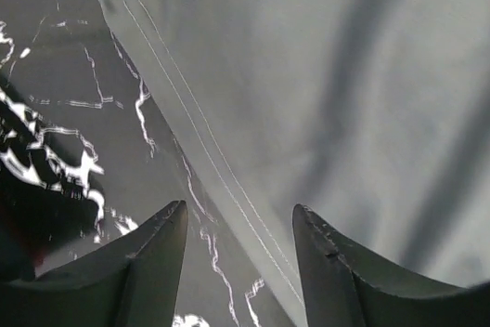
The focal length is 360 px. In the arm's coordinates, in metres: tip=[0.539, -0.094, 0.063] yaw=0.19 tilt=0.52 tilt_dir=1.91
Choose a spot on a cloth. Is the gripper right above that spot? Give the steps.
Cloth: pixel (351, 77)
Spot straight below the gripper: (247, 172)
Offset right in the image ≈ 0.047 m
Offset up in the image ≈ 0.050 m
Image right, in the arm's axes = (cos(yaw), sin(yaw)) = (cos(0.19), sin(0.19)) = (0.982, 0.189)
Image up, in the arm's axes = (-sin(yaw), cos(yaw)) = (-0.189, 0.982)
Move = offset right × image right + offset up × image up = 0.047 × (0.982, 0.189) + 0.050 × (-0.189, 0.982) = (0.037, 0.058) m
Goal = tip + move = (0.539, -0.094) + (0.037, 0.058) = (0.576, -0.036) m
Distance to move = √(0.037² + 0.058²) = 0.069 m
Lined up (within 0.02 m)? 0.069 ≥ 0.02, so no
